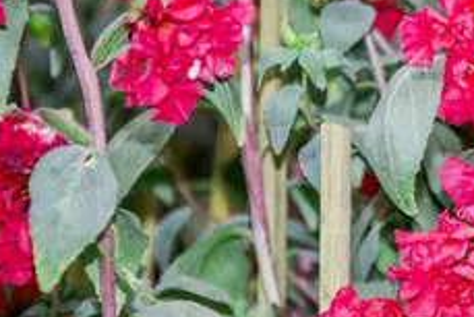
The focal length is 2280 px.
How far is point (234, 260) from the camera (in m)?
0.789
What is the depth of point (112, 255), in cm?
68.8
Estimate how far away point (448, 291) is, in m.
0.643
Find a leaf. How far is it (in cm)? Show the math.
Pixel: (402, 131)
Edges: (390, 197), (419, 67)
Apparent span = sqrt((419 - 390)**2 + (197 - 67)**2) = 133 px
Physical span ~ 3.9 cm
Depth = focal length * physical span / apparent span = 2280 * 3.9 / 133 = 66.9 cm
